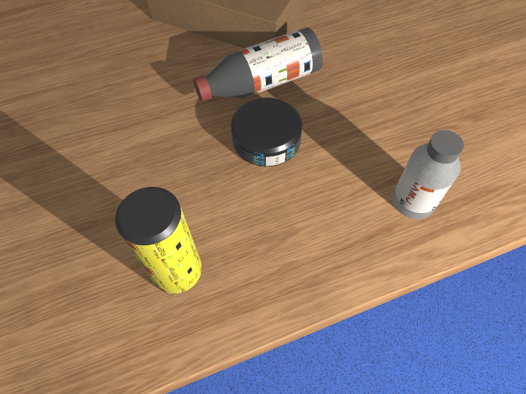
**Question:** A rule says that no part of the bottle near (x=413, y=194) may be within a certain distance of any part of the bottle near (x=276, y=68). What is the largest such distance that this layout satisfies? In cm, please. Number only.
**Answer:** 18.8

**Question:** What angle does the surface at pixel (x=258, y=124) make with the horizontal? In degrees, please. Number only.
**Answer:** 0

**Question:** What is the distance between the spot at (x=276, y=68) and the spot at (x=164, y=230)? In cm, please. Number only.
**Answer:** 29.5

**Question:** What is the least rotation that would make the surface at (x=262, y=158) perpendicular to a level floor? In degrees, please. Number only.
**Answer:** 0

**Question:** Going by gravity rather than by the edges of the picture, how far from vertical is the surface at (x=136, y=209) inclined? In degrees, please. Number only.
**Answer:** 90

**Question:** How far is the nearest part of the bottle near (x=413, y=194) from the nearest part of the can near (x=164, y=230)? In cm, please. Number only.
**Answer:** 22.7

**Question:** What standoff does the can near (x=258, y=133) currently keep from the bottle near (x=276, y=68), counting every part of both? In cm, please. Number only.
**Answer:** 1.8

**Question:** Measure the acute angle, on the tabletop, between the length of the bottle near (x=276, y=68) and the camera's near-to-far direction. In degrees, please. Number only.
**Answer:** 66

